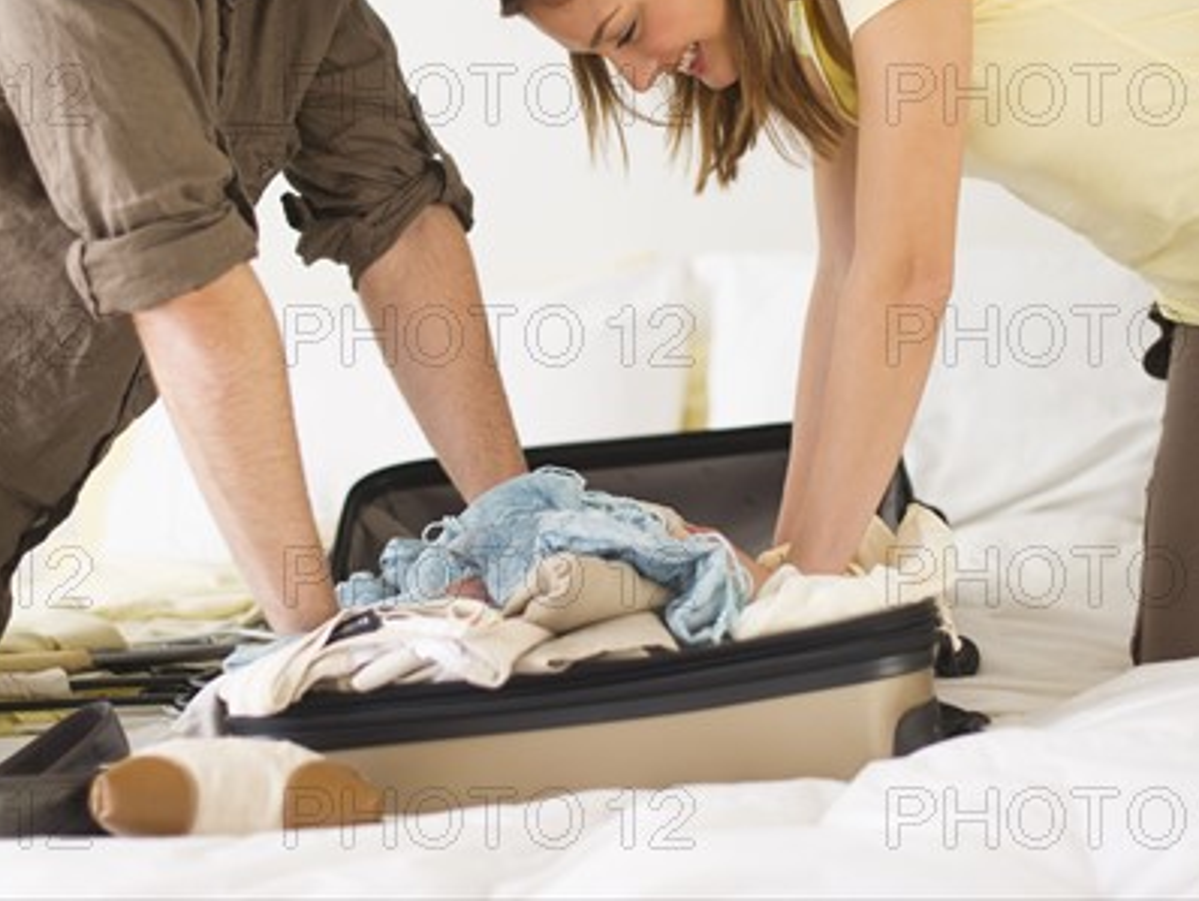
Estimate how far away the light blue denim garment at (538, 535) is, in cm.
158.9
